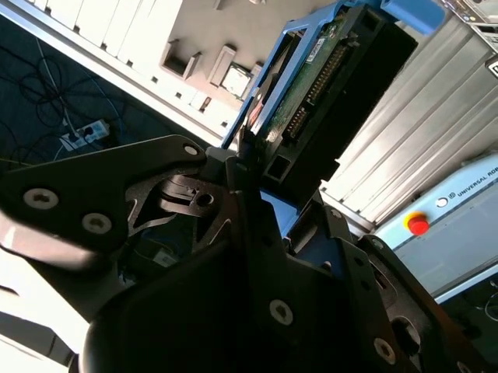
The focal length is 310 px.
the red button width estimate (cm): 3.0
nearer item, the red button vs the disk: disk
